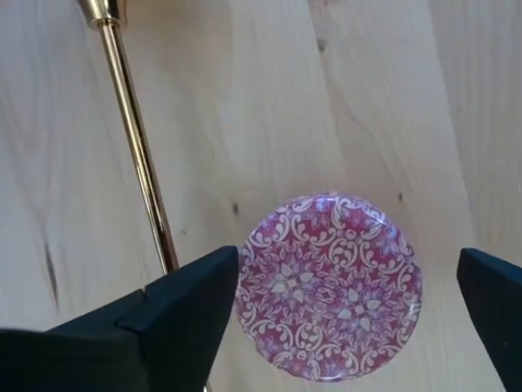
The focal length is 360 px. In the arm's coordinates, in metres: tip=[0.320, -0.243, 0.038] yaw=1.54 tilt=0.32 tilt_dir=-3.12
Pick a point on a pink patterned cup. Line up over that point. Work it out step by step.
Pink patterned cup: pixel (328, 286)
Where the gripper would land: (346, 261)
Error right in the image: about -0.005 m
Error up in the image: about -0.008 m
Image right, in the arm's axes = (cos(yaw), sin(yaw)) = (cos(1.54), sin(1.54)) = (0.031, 1.000)
Image up, in the arm's axes = (-sin(yaw), cos(yaw)) = (-1.000, 0.031)
Move = error right * image right + error up * image up = -0.005 * (0.031, 1.000) + (-0.008) * (-1.000, 0.031) = (0.008, -0.005) m
Target = tip + move = (0.320, -0.243) + (0.008, -0.005) = (0.328, -0.248) m
Distance to move = sqrt(0.008^2 + (-0.005)^2) = 0.009 m
Lined up already (within 0.02 m)? 0.009 < 0.02, so yes
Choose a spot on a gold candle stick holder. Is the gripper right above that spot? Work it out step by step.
Gold candle stick holder: pixel (136, 130)
Where the gripper would land: (346, 261)
Error right in the image: about -0.069 m
Error up in the image: about 0.043 m
Image right, in the arm's axes = (cos(yaw), sin(yaw)) = (cos(1.54), sin(1.54)) = (0.031, 1.000)
Image up, in the arm's axes = (-sin(yaw), cos(yaw)) = (-1.000, 0.031)
Move = error right * image right + error up * image up = -0.069 * (0.031, 1.000) + 0.043 * (-1.000, 0.031) = (-0.045, -0.068) m
Target = tip + move = (0.320, -0.243) + (-0.045, -0.068) = (0.275, -0.311) m
Distance to move = sqrt((-0.045)^2 + (-0.068)^2) = 0.082 m
Lined up (within 0.02 m)? 0.082 >= 0.02, so no
